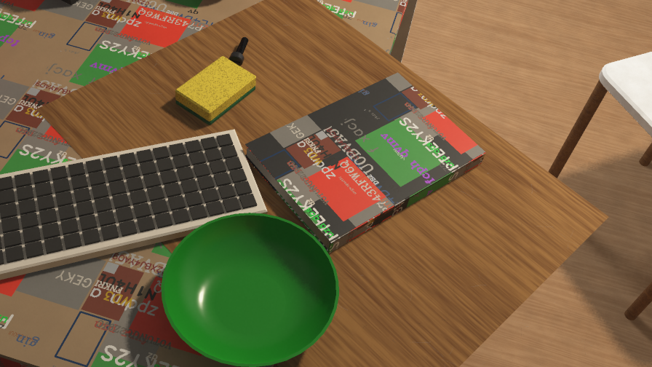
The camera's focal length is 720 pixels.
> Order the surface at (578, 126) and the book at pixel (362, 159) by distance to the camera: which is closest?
The book at pixel (362, 159).
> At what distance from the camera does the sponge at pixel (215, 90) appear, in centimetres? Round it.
90 cm.
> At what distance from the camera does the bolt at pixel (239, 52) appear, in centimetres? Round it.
96 cm.
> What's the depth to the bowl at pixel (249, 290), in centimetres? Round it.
75 cm.
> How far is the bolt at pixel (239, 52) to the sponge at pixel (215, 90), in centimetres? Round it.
9 cm.
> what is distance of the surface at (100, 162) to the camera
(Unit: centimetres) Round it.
81 cm.
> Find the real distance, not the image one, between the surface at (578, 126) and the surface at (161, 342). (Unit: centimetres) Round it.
130 cm.
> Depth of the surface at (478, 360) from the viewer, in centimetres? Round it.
162 cm.
